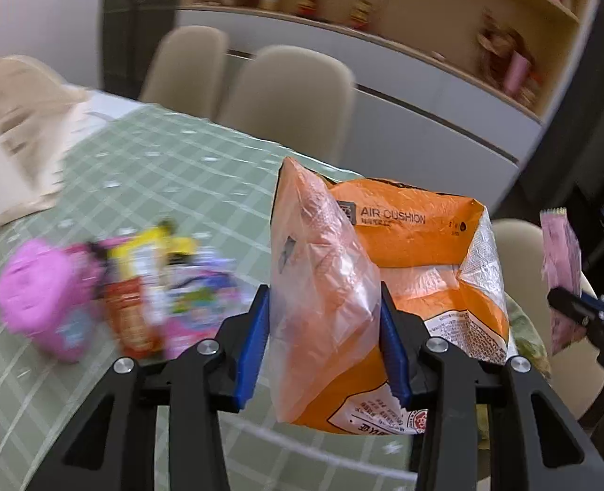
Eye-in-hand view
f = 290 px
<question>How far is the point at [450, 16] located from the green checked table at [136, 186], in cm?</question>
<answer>129.3 cm</answer>
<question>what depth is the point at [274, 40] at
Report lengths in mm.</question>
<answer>942 mm</answer>
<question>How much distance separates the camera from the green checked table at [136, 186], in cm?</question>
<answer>38.0 cm</answer>
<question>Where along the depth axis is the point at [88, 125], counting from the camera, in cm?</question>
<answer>46.7 cm</answer>
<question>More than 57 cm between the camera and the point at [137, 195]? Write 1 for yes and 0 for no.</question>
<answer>0</answer>
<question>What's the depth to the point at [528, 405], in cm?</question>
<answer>4.7 cm</answer>
